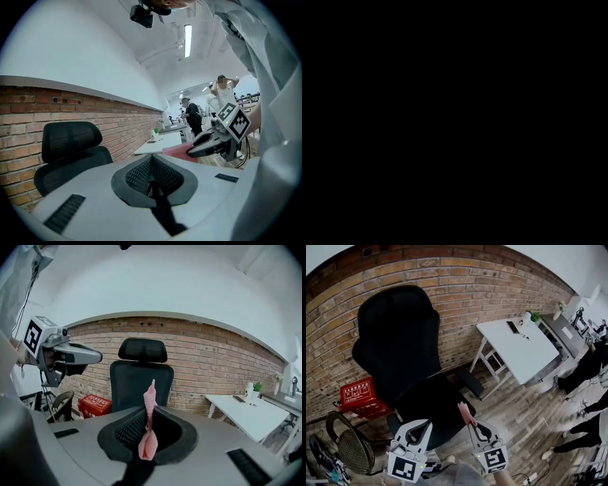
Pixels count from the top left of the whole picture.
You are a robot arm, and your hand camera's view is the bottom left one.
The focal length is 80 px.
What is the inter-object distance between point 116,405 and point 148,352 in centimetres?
51.3

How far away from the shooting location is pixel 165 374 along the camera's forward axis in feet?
2.22

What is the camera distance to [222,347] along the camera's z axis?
0.67 metres

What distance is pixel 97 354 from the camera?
0.486 ft

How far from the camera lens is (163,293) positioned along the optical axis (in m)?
0.57

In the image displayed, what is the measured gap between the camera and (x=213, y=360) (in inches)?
27.40

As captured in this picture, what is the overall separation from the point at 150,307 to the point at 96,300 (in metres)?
0.66

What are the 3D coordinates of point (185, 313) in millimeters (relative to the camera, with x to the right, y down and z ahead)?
(287, -439, 573)

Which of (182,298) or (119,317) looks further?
(119,317)

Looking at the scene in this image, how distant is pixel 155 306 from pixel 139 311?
0.476ft

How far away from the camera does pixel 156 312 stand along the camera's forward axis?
62.2 centimetres

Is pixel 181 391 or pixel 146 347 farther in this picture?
pixel 181 391

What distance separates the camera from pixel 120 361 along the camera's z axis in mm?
686

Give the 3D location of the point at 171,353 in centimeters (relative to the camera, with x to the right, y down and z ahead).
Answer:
(19.5, -11.6, 74.7)

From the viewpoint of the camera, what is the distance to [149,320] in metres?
0.75

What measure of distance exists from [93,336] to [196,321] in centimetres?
121.9

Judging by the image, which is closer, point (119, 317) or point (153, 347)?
point (153, 347)

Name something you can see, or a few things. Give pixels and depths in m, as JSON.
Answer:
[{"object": "backrest", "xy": [140, 375], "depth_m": 0.674}]
